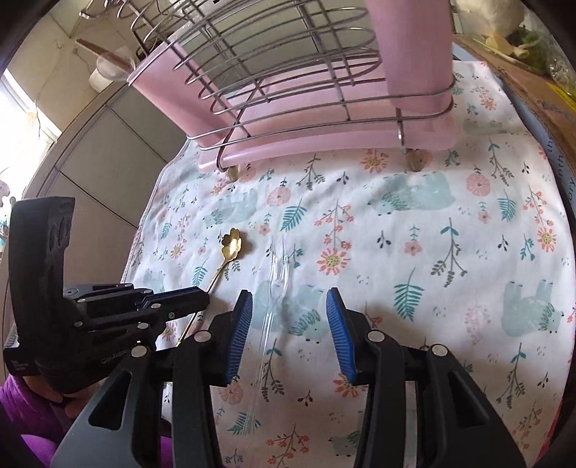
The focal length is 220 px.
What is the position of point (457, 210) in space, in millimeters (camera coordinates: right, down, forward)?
(117, -19, 121)

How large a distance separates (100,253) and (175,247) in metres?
0.687

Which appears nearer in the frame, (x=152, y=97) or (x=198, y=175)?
(x=152, y=97)

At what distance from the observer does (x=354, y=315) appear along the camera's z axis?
94mm

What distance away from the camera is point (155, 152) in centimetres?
84.8

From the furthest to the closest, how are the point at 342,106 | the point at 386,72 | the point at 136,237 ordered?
the point at 136,237 > the point at 342,106 > the point at 386,72

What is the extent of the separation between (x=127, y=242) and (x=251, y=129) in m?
0.826

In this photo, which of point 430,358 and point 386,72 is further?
point 386,72

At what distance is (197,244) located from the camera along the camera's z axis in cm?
22.0

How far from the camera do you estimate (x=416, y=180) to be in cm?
14.7

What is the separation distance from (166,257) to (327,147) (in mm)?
209

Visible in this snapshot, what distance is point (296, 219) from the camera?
6.88 inches

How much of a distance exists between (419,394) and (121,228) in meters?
0.969

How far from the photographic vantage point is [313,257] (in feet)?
0.518

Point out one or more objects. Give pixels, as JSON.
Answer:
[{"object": "clear plastic fork", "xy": [275, 284]}]

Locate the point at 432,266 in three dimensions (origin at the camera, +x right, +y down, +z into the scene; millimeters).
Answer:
(91, 18, 118)

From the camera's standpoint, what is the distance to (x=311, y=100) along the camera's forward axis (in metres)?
0.182

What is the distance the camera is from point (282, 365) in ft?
0.420
